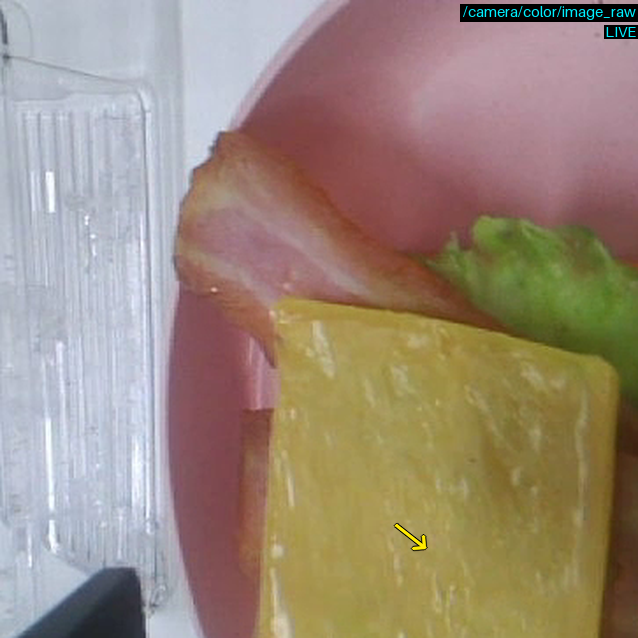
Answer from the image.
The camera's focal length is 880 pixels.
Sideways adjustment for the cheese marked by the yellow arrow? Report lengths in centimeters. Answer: 0.9 cm to the right
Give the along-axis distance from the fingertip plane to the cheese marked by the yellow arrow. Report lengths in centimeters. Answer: about 4.1 cm
